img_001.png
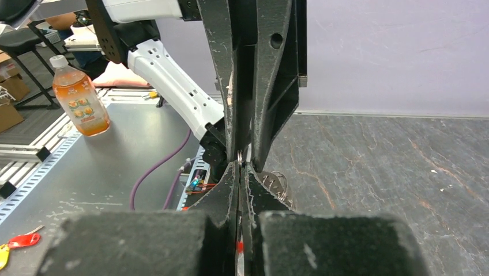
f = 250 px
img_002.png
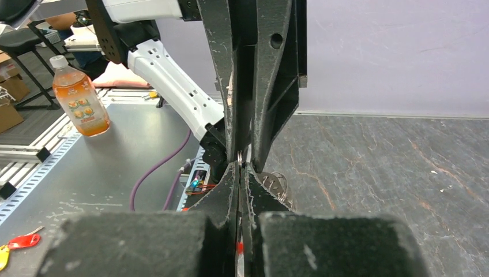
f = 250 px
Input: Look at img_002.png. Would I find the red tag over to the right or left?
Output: left
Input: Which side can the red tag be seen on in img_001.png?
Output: left
